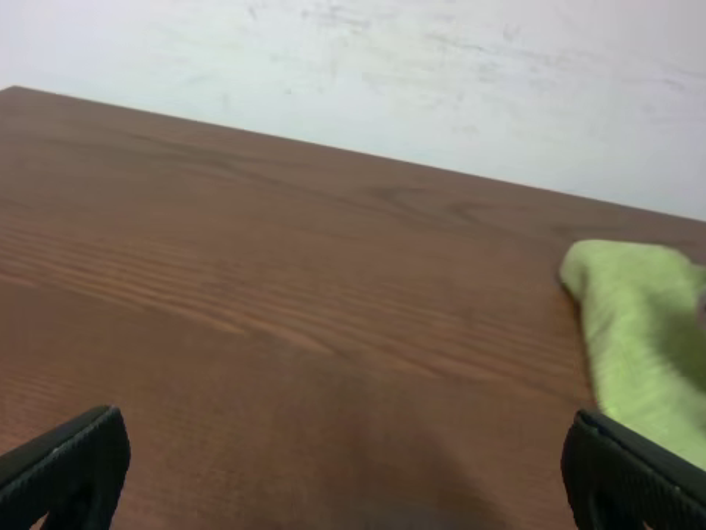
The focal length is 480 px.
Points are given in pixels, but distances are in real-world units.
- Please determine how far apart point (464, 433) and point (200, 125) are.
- 514 mm
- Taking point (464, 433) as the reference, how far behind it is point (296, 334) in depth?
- 48 mm
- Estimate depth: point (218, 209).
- 461 mm
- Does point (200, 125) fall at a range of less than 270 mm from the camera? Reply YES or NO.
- NO
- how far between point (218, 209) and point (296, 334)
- 182 mm
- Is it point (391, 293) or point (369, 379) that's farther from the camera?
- point (391, 293)
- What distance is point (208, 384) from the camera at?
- 295 mm
